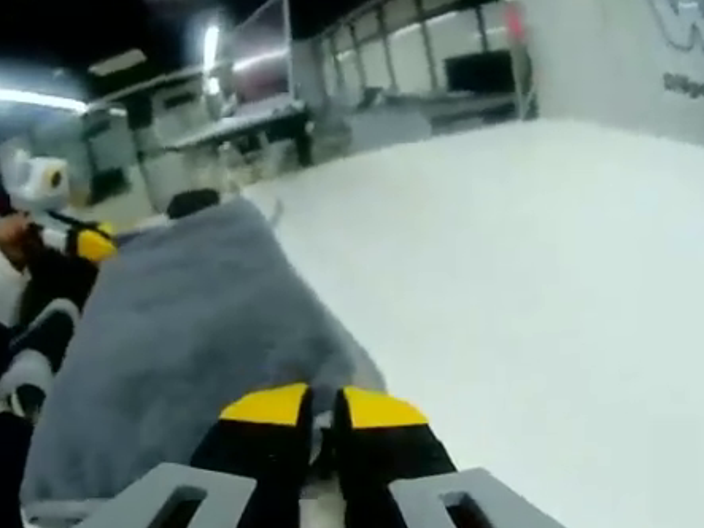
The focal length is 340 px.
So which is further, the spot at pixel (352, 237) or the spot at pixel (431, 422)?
spot at pixel (352, 237)
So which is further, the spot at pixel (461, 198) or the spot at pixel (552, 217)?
spot at pixel (461, 198)
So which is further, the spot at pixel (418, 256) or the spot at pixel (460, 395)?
spot at pixel (418, 256)
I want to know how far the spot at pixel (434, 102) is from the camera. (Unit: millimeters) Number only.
1965
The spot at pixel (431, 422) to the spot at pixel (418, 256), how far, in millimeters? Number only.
159
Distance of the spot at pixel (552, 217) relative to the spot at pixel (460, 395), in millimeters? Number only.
238
